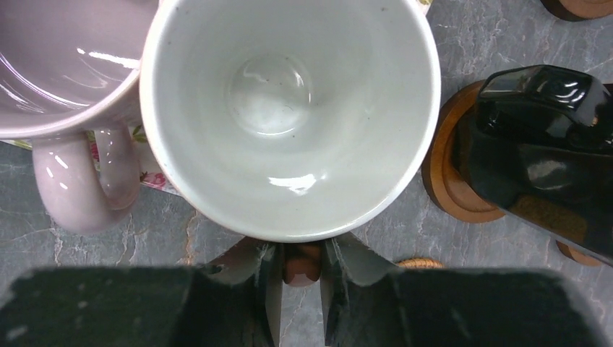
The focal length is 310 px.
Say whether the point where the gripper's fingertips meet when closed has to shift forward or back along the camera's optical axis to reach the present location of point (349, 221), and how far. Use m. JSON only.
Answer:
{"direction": "back", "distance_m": 0.055}

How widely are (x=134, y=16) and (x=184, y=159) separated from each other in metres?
0.107

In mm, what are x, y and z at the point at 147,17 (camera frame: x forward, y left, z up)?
(151, 77, 76)

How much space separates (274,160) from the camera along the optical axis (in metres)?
0.129

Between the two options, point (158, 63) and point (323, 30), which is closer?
point (158, 63)

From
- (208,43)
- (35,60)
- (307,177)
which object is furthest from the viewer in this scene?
(35,60)

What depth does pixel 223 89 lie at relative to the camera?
12.6cm

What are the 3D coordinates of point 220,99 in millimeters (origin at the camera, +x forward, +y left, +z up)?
(125, 34, 30)

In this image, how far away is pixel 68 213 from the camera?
102 millimetres

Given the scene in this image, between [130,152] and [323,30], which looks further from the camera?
[130,152]

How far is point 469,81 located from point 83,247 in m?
0.274

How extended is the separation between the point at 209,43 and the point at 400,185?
75mm

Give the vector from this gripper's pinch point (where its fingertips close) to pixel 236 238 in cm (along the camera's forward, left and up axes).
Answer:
(5.8, 4.4, -2.6)

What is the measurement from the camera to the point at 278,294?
10.5 cm

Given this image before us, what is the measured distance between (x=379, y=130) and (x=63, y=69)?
150 mm

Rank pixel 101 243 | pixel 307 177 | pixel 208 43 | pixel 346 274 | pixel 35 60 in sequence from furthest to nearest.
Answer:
pixel 101 243 → pixel 35 60 → pixel 307 177 → pixel 208 43 → pixel 346 274

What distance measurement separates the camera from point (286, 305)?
0.232 meters

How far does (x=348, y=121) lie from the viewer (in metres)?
0.127

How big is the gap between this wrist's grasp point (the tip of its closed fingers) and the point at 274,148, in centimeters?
3.3

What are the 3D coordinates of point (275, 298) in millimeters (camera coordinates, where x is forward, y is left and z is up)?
(92, 9, -36)

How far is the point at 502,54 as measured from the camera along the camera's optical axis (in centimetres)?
22.2

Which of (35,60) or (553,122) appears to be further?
(35,60)

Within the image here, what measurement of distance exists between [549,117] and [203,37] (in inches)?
5.15

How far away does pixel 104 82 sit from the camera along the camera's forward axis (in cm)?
15.2

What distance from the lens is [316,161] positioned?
127mm

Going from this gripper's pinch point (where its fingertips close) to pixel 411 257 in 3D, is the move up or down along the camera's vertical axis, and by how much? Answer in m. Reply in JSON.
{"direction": "down", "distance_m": 0.050}
